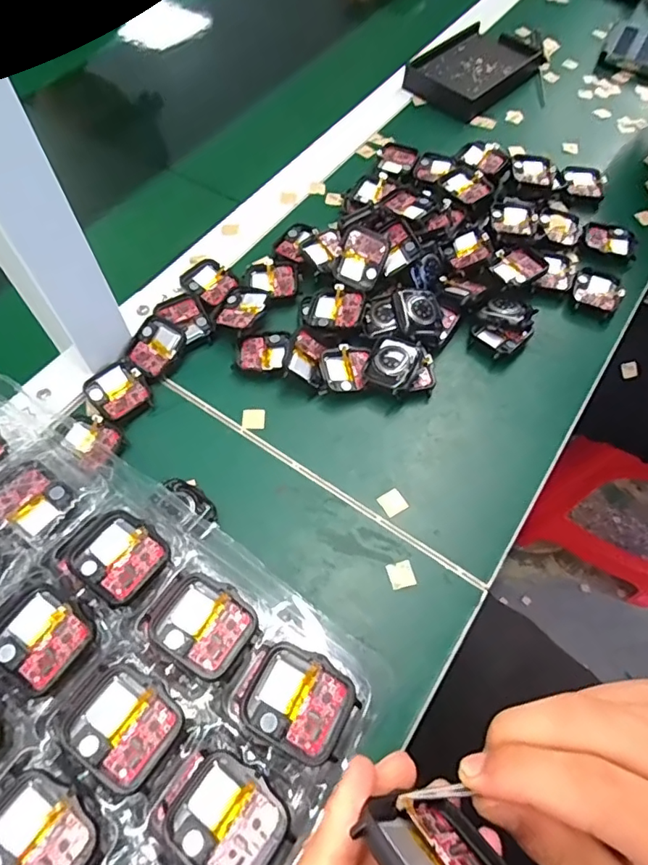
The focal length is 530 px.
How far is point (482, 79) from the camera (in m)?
0.57
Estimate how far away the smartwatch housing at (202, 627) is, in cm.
24.6
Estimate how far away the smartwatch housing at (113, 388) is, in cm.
37.6
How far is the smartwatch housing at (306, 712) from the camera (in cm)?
22.7
